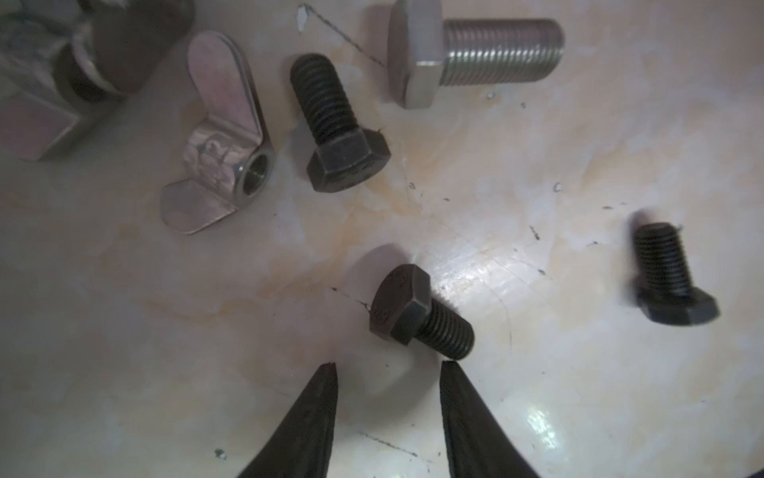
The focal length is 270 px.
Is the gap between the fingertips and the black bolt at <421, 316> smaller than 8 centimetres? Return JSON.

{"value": true}

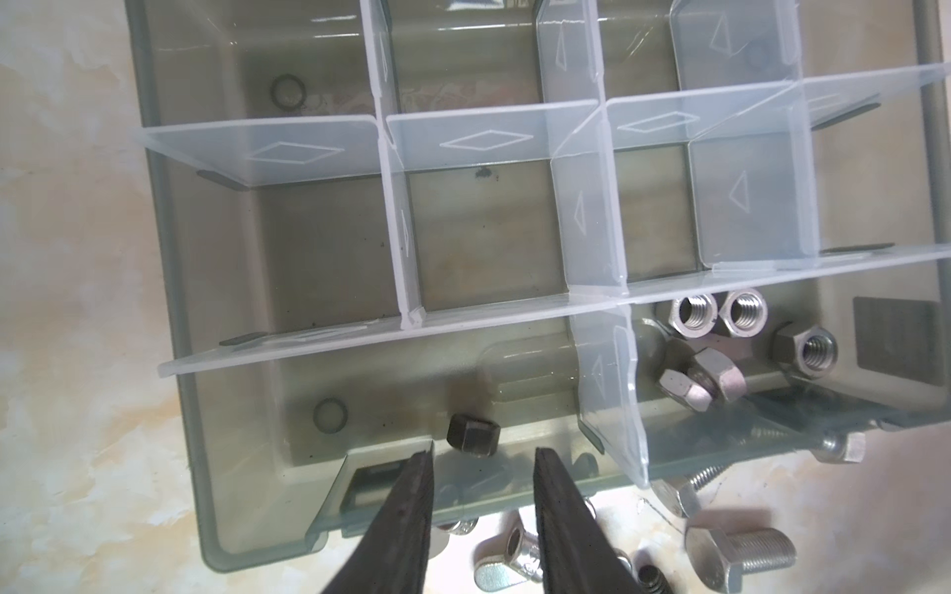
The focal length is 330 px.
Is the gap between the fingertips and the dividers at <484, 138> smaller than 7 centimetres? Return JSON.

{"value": false}

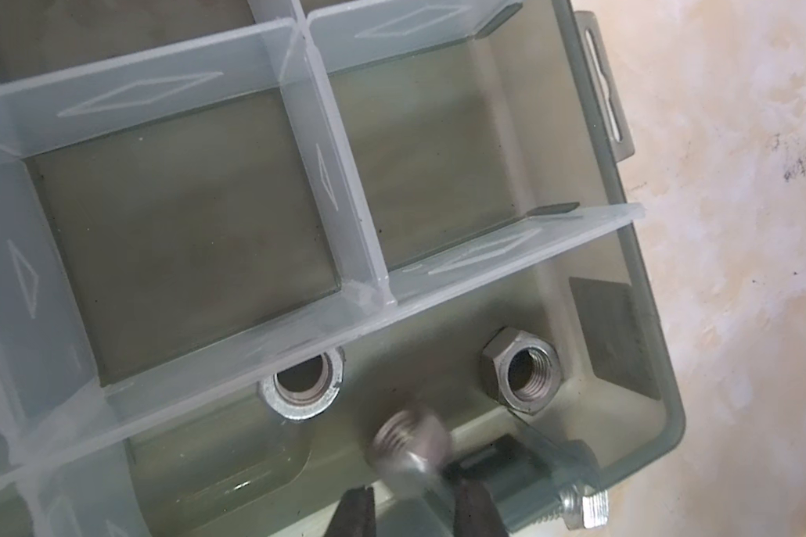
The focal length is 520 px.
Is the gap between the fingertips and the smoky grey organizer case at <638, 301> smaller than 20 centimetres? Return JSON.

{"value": true}

